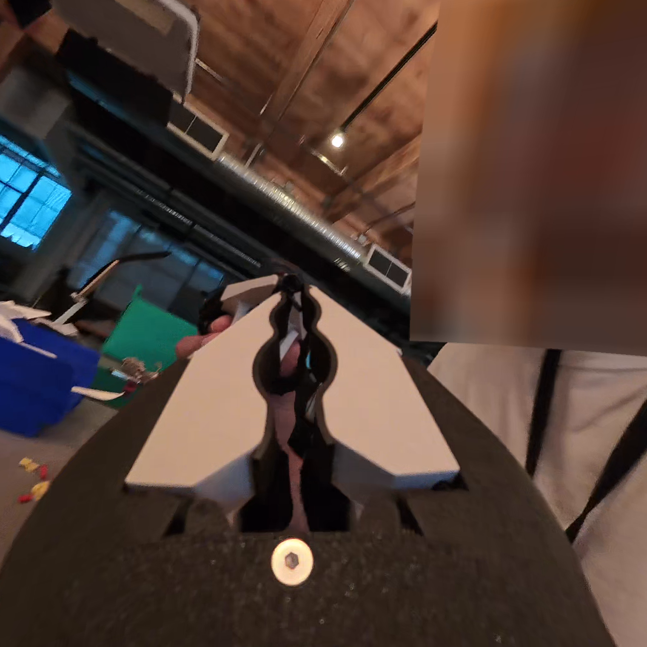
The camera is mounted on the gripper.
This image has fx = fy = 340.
pixel (x=447, y=361) camera range (cm): 42.5
pixel (x=29, y=505) camera range (cm): 29.0
pixel (x=594, y=446) camera range (cm): 26.7
pixel (x=416, y=10) camera range (cm): 229.9
pixel (x=333, y=150) camera range (cm): 381.0
pixel (x=205, y=34) camera range (cm): 310.3
estimated 3D distance, pixel (x=416, y=10) to pixel (x=594, y=446) (cm): 296.7
depth of pixel (x=9, y=317) (cm): 52.0
